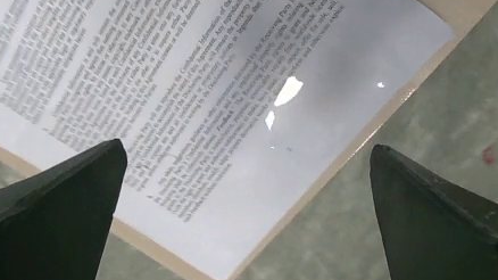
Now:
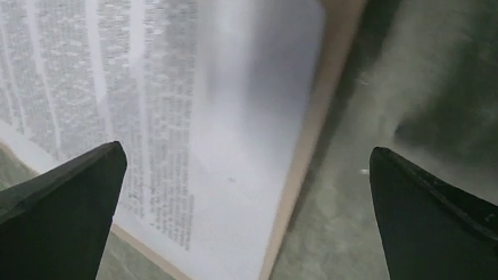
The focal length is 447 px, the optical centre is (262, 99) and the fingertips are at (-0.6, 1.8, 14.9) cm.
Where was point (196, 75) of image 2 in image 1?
[303, 62]
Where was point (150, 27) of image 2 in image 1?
[281, 18]
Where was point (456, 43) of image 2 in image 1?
[469, 76]
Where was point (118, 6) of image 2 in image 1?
out of view
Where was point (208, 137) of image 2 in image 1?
[287, 112]
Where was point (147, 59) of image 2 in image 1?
[261, 42]
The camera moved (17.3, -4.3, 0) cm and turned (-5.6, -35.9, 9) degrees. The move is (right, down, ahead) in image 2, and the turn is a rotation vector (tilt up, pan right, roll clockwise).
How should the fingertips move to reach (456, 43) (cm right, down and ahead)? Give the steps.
Same point in image 1: (469, 76)
Lens distortion: small
Without the rotation = (469, 76) rotated by (5.6, 35.9, -9) degrees = (1051, -106)
Parallax in x = 1051 − 456 = 595 px
Pixels from centre = 1051 − 262 = 789 px
Depth = (focal length × move right − pixels from centre × move ahead) ÷ parallax = (447 × 17.3 − 789 × 0) ÷ 595 = (7733.1 − 0) ÷ 595 = 7733.1 ÷ 595 = 13.0 cm
Right of the camera = (x − centre x) × depth ÷ focal length = (456 − 262) × 13.0 ÷ 447 = 5.6 cm
Down from the camera = (y − centre y) × depth ÷ focal length = (43 − 99) × 13.0 ÷ 447 = -1.6 cm
From the fingertips = (right, down, depth) − fingertips = (5.6, -1.6, 13.0) − (-0.6, 1.8, 14.9) = (6.2, -3.4, -1.9) cm
Between the fingers? no
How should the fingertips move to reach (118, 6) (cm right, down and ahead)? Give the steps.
Same point in image 1: out of view, so can't triangulate
Estimated depth ≈ 19.9 cm
Right of the camera = (x − centre x) × depth ÷ focal length = (118 − 262) × 19.9 ÷ 447 = -6.4 cm
Down from the camera = (y − centre y) × depth ÷ focal length = (6 − 99) × 19.9 ÷ 447 = -4.1 cm
From the fingertips = (right, down, depth) − fingertips = (-6.4, -4.1, 19.9) − (-0.6, 1.8, 14.9) = (-5.8, -5.9, 5.0) cm
Between the fingers? no
